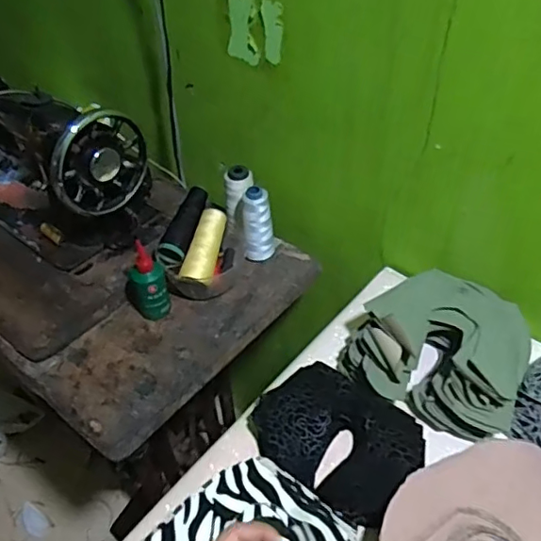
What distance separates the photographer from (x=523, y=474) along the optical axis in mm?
502

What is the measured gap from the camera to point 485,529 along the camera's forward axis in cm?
47.9

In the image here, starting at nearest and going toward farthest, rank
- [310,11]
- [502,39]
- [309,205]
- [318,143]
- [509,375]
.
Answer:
[502,39]
[509,375]
[310,11]
[318,143]
[309,205]

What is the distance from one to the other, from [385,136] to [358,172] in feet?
0.25

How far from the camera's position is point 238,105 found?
79.2 cm

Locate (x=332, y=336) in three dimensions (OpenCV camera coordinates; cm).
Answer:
(7.6, 8.1, 68.0)

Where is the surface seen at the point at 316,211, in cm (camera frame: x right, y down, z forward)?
(6.7, -8.7, 81.3)

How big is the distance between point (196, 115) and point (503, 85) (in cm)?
46.8

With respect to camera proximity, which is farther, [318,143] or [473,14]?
[318,143]

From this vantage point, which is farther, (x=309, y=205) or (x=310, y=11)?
(x=309, y=205)

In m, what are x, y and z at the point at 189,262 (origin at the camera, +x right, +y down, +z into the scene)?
(-0.106, -0.011, 0.730)

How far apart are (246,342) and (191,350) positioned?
7.2cm

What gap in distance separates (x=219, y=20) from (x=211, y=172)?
246 millimetres

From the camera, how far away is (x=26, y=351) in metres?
0.68

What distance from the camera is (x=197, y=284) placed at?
0.72 m

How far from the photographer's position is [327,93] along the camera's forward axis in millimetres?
680

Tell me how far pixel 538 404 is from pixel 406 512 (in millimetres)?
207

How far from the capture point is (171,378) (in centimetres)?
66.9

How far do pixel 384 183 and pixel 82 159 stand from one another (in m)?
0.38

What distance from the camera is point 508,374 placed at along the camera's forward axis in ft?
1.88

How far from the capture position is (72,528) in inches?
48.59

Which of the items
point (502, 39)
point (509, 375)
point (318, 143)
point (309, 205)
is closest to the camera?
point (502, 39)

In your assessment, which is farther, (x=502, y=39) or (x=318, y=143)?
(x=318, y=143)
